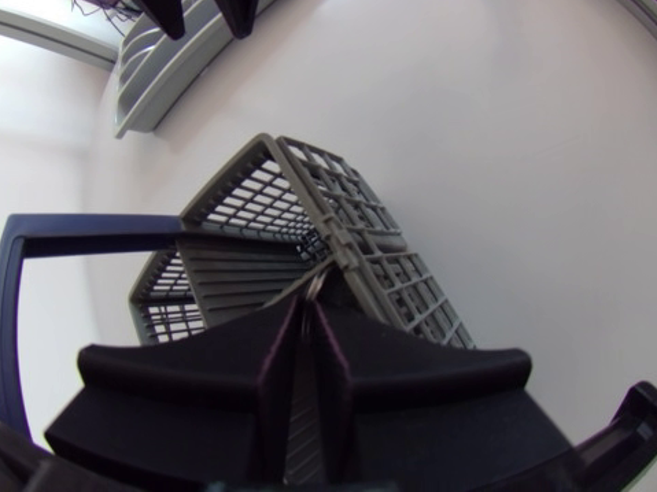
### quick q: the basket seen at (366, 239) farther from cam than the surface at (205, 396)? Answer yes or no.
yes

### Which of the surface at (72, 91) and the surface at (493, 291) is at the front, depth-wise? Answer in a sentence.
Of the surface at (72, 91) and the surface at (493, 291), the shallower in depth is the surface at (493, 291).

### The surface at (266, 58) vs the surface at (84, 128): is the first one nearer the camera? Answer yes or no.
yes

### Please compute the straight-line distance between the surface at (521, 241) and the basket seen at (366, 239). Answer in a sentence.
The direct distance between the surface at (521, 241) and the basket seen at (366, 239) works out to 11.8 cm.

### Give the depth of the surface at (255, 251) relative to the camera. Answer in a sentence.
The estimated depth of the surface at (255, 251) from the camera is 16.2 cm.

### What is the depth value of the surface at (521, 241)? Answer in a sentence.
Looking through the camera, the surface at (521, 241) is about 16.9 cm away.

